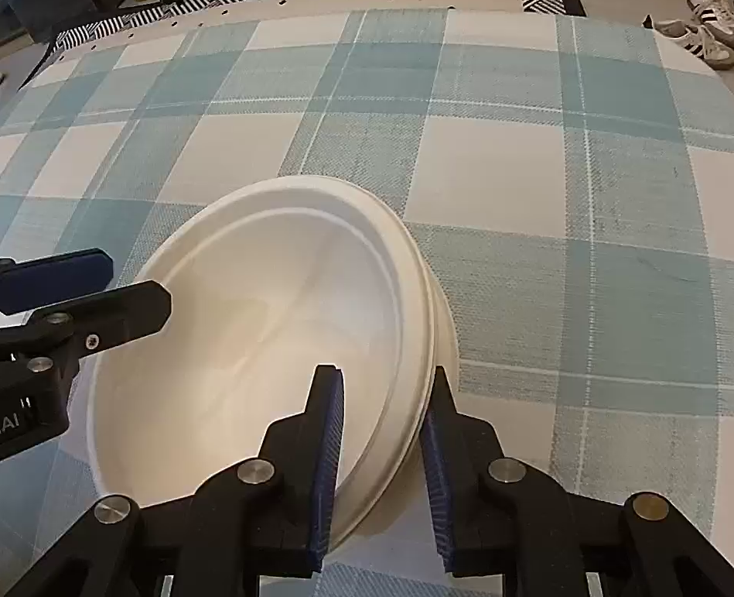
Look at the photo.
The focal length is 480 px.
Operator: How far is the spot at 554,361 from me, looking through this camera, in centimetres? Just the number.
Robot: 19.1
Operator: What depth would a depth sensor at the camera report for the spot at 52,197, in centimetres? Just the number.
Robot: 30.0
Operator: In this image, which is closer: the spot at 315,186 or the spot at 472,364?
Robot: spot at 315,186
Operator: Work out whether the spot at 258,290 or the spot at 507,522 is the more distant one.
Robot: spot at 258,290
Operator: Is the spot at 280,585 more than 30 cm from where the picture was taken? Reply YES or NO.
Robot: NO.
